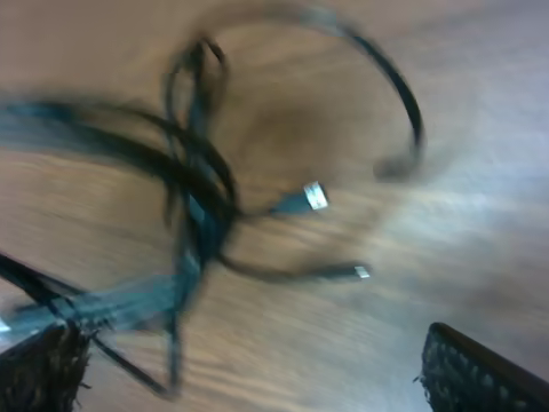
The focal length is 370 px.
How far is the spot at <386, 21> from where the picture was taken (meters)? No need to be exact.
Its depth is about 0.26 m.

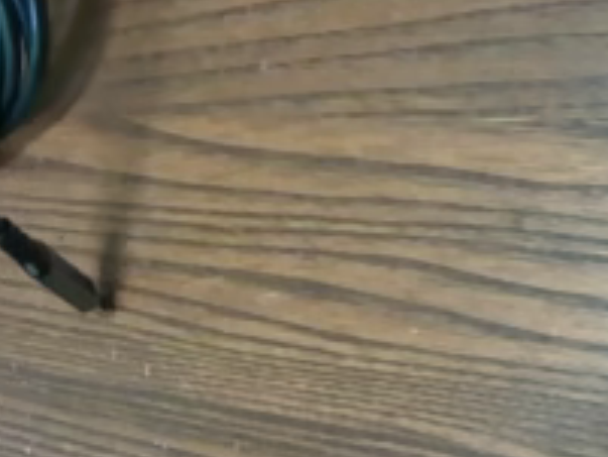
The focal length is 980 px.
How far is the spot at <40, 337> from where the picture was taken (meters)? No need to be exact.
Its depth is about 0.30 m.

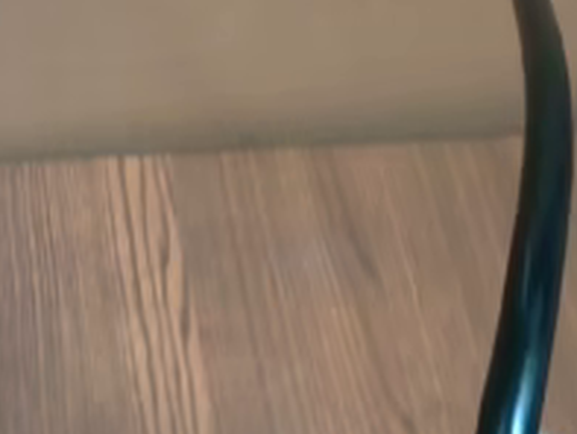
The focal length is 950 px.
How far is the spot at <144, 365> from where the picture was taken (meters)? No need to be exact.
Its depth is about 0.59 m.

